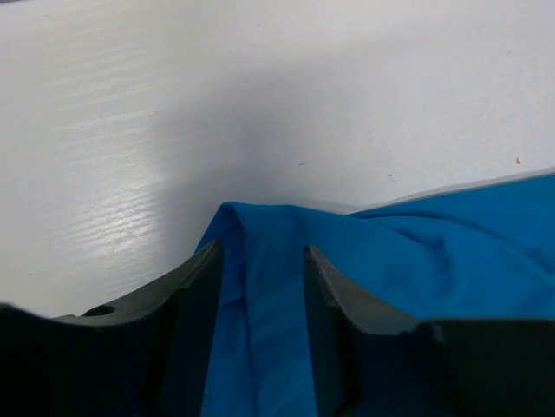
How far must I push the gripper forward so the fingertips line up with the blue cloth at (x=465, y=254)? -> 2.9 cm
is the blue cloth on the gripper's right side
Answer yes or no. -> yes
